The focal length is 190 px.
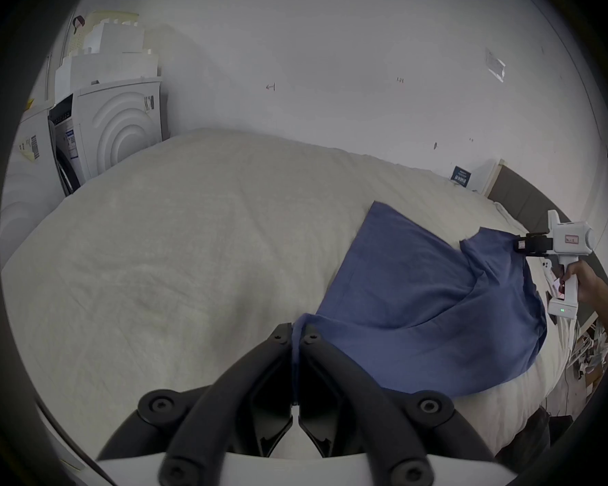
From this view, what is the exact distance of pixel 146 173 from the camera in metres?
0.381

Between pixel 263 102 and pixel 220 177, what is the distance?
68.3 centimetres

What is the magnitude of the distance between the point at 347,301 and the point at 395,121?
1.039 m

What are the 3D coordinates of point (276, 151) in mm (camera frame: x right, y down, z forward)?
(-98, -328, 640)

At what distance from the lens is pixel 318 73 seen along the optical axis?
702mm

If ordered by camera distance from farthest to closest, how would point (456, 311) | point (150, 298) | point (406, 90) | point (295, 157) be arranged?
point (406, 90), point (295, 157), point (456, 311), point (150, 298)

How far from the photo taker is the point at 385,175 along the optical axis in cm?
67.0

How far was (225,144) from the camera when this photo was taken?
62.3 centimetres

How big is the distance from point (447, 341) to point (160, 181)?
0.615 metres

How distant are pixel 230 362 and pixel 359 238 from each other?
263 millimetres

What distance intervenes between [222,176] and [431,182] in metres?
0.891

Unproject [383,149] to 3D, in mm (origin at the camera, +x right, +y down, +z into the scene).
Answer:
(442, -511, 942)

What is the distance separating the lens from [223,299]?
20.2cm

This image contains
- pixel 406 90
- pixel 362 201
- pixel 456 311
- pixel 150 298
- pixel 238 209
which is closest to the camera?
pixel 150 298

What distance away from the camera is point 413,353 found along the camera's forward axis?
180 millimetres

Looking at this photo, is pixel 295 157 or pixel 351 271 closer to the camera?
pixel 351 271

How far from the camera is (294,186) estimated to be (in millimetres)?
432

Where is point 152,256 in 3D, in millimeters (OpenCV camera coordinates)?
(-211, 20, 219)

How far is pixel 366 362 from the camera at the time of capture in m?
0.170

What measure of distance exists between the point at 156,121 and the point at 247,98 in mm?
502

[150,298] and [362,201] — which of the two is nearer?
[150,298]

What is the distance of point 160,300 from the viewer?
17.9cm

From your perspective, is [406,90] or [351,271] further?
[406,90]
